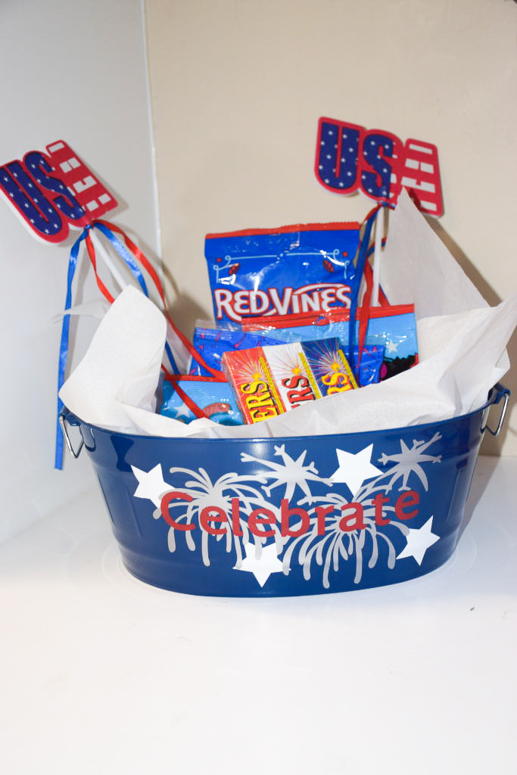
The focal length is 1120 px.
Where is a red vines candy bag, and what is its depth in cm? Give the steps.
Location: (282, 269)
Endpoints: (211, 281), (353, 259)
Apparent size = sqrt((353 - 211)^2 + (281 - 259)^2) = 144 px
Physical size ≈ 14.0 cm
Distance from the camera = focal length * physical size / apparent size = 1120 * 14.0 / 144 = 108.9 cm
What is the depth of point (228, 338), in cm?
102.6
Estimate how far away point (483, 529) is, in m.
1.008
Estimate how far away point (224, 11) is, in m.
1.180
